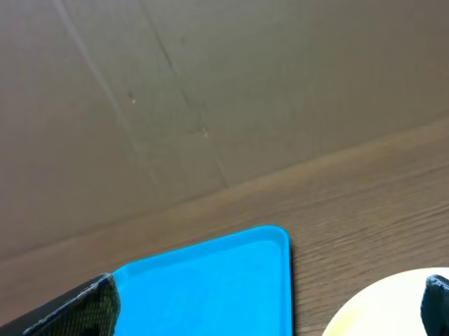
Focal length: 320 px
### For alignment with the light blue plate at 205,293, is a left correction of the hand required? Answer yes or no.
yes

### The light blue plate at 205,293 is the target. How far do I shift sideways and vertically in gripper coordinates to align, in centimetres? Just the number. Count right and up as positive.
[-7.9, -22.0]

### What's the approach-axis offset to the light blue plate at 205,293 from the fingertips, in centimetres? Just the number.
21.9

